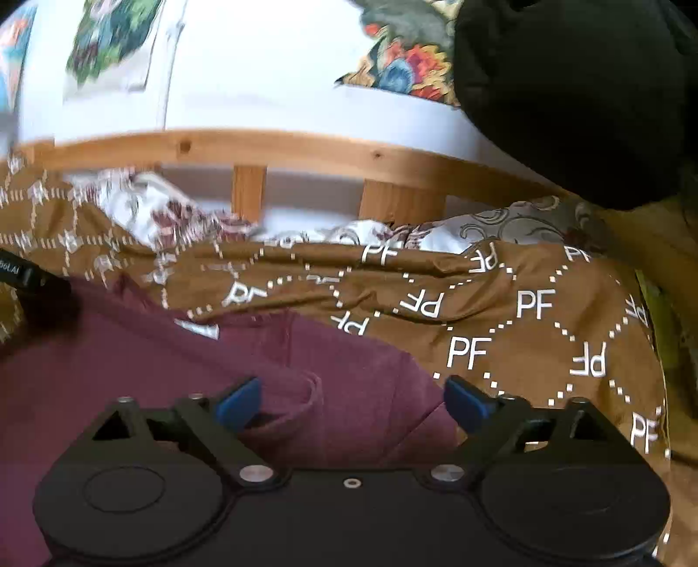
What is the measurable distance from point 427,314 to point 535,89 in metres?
0.20

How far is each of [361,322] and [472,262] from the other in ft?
0.37

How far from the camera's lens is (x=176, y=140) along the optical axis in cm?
40.2

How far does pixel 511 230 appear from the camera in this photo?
33.2 cm

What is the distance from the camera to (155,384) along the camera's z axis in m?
0.21

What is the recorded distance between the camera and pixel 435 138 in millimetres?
462

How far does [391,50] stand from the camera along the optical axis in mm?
398

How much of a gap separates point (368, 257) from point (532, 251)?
0.493ft

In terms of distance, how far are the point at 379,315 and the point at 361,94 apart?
36.9 centimetres

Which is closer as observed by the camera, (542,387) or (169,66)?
(542,387)

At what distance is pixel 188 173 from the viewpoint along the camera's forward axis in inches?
17.30

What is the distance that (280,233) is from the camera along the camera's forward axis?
0.45m

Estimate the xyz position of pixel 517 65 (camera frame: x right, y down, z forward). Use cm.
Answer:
(12.1, -17.6, 17.3)

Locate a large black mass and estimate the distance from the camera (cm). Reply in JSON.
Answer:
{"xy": [580, 87], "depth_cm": 15.1}

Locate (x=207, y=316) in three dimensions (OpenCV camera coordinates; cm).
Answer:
(-12.3, 1.2, 25.6)

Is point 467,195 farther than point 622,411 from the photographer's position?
Yes

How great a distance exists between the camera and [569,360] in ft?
0.67

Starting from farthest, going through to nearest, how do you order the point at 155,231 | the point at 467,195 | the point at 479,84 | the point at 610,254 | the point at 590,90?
1. the point at 467,195
2. the point at 155,231
3. the point at 610,254
4. the point at 479,84
5. the point at 590,90
